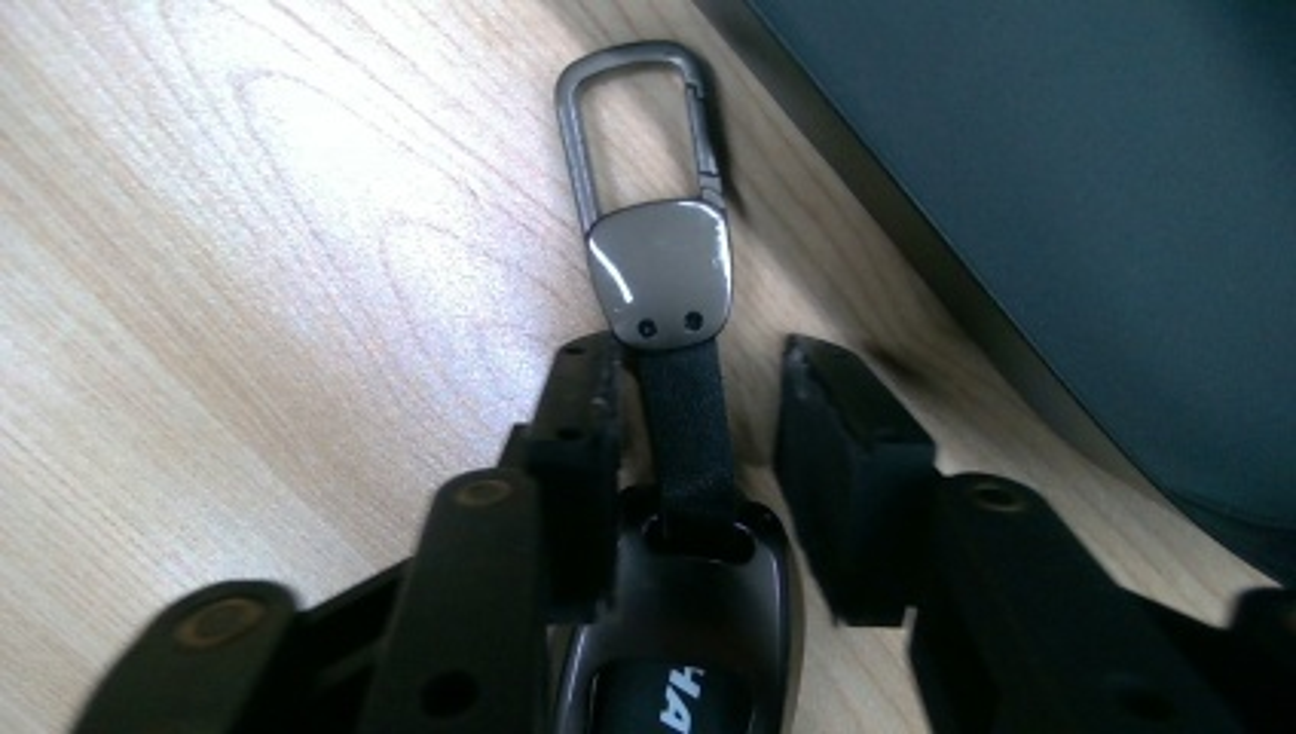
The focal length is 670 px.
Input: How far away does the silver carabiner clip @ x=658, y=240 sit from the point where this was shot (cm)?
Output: Approx. 8.3 cm
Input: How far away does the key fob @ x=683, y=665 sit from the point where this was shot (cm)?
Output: Approx. 8.7 cm
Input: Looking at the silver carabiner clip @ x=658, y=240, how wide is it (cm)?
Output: Approx. 2.1 cm
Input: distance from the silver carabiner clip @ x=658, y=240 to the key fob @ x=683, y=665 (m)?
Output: Approx. 0.055 m
